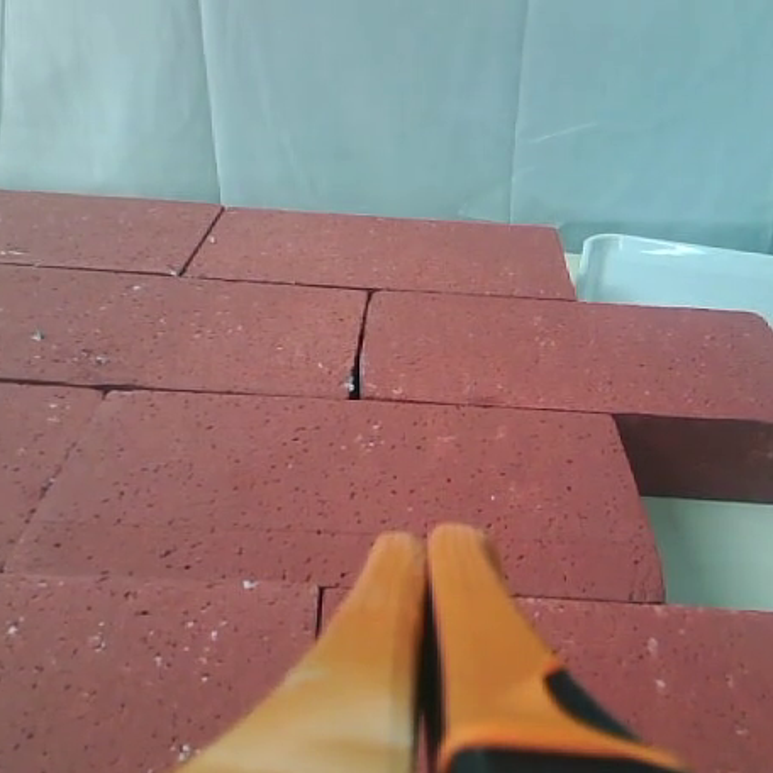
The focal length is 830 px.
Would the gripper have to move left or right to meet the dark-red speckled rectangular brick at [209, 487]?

left

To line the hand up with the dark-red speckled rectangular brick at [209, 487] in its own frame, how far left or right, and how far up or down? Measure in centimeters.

8.7 centimeters left and 8.9 centimeters down

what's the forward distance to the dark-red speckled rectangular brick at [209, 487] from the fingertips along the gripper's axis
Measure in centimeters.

19.8 centimeters

